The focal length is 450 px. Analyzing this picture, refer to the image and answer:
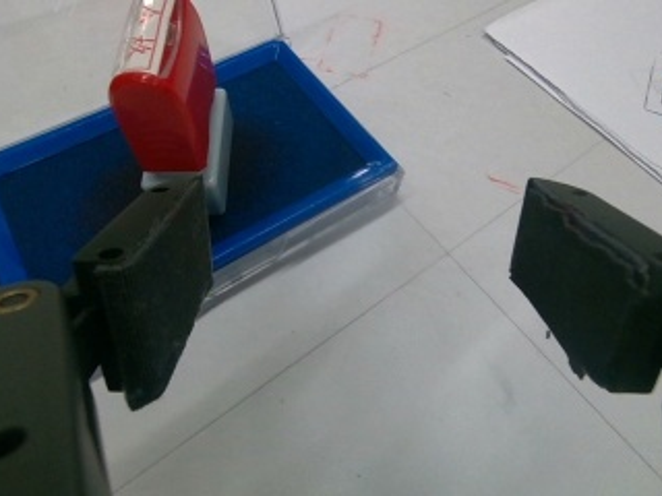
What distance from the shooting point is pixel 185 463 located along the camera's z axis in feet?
0.422

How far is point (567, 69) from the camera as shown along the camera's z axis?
211 millimetres

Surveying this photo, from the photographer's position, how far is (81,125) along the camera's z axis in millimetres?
166

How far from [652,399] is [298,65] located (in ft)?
0.574

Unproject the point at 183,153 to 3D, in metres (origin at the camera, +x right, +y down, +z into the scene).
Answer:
(-0.042, -0.027, 0.129)

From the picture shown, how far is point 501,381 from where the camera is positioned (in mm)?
143

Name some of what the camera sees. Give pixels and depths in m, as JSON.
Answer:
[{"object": "red-handled stamp", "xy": [170, 98], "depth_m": 0.113}]

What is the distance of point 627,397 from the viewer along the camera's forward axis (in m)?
0.142

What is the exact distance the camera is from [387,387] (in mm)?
141

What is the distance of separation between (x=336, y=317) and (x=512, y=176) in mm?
94

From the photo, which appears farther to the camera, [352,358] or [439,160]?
[439,160]

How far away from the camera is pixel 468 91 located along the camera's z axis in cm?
20.5

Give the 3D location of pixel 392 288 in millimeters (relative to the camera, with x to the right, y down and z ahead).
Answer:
(21, 14, 157)

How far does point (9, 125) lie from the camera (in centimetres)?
18.7

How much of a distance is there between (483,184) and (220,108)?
0.344ft

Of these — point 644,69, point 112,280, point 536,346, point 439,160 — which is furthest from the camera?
point 644,69

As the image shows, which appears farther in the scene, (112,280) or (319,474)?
(319,474)
